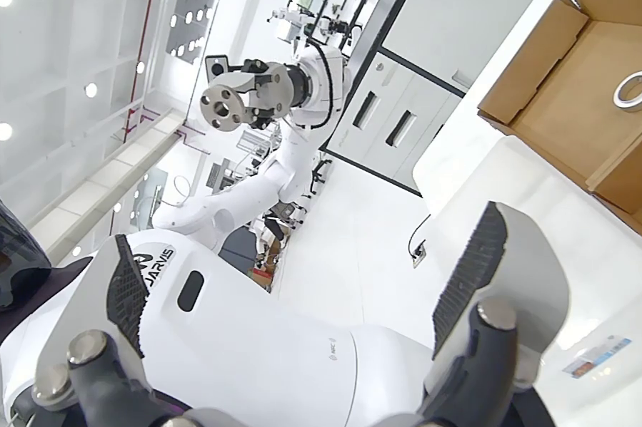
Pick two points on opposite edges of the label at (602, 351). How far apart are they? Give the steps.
Actual size: about 7.0 cm
Opposite edges: (567, 374), (625, 337)
Size in the image = sqrt((625 - 567)^2 + (374 - 337)^2) = 69 px
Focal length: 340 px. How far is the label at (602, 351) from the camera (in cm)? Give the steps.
Depth = focal length * actual size / size in the image = 340 * 7.0 / 69 = 34.5 cm
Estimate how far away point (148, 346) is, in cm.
38.5
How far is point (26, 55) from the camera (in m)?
4.41
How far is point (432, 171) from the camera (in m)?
0.85
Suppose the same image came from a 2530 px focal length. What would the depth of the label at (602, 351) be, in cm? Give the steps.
Depth = focal length * actual size / size in the image = 2530 * 7.0 / 69 = 256.7 cm
